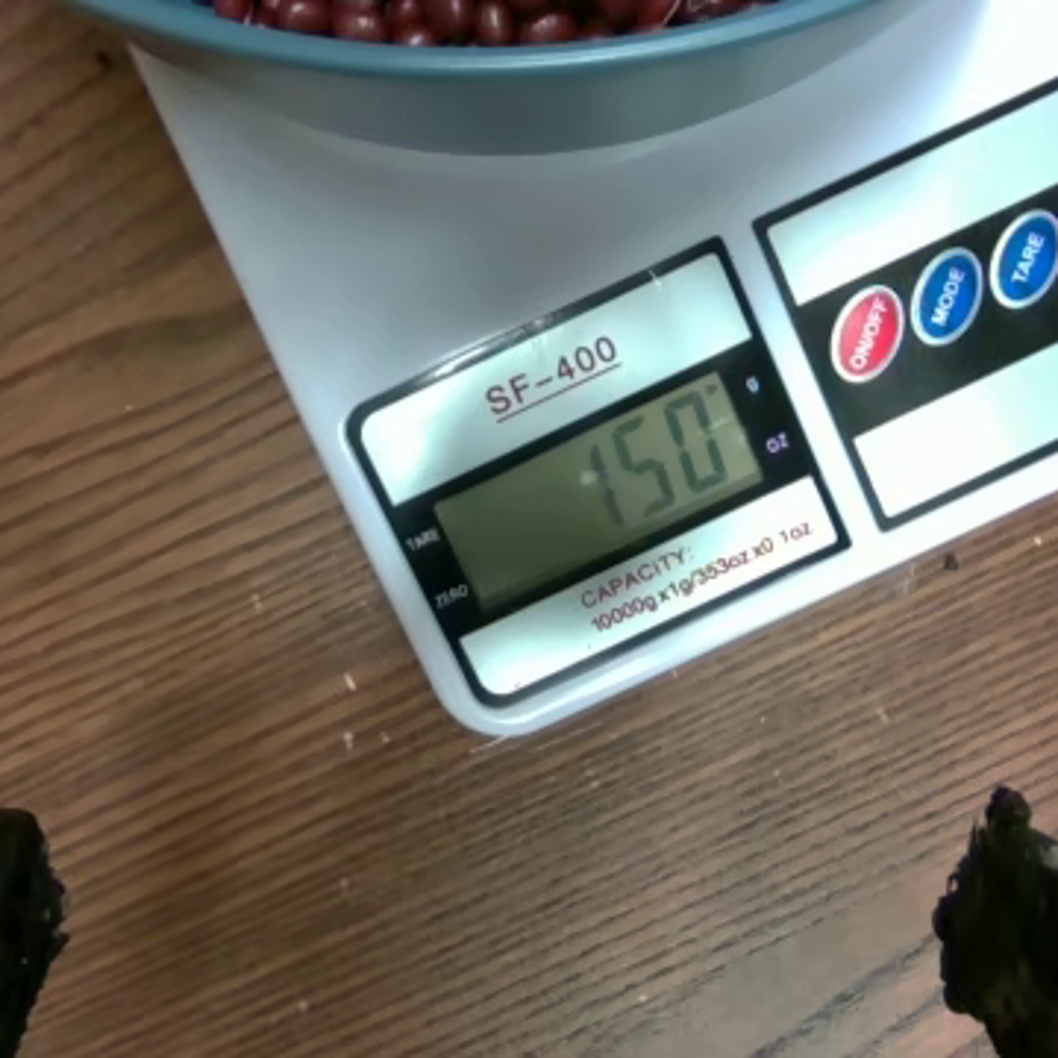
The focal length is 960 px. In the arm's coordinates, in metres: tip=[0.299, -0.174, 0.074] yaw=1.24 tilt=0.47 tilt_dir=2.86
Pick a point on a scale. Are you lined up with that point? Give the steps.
Scale: pixel (692, 362)
Spot straight below the gripper: (530, 736)
Error right in the image ≈ 0.026 m
Error up in the image ≈ 0.063 m
Image right, in the arm's axes = (cos(yaw), sin(yaw)) = (cos(1.24), sin(1.24)) = (0.325, 0.946)
Image up, in the arm's axes = (-sin(yaw), cos(yaw)) = (-0.946, 0.325)
Move = error right · image right + error up · image up = 0.026 · (0.325, 0.946) + 0.063 · (-0.946, 0.325) = (-0.051, 0.045) m
Target = tip + move = (0.299, -0.174) + (-0.051, 0.045) = (0.248, -0.129) m
Length of the move = √((-0.051)² + 0.045²) = 0.068 m
Lined up (within 0.02 m)? 0.068 ≥ 0.02, so no
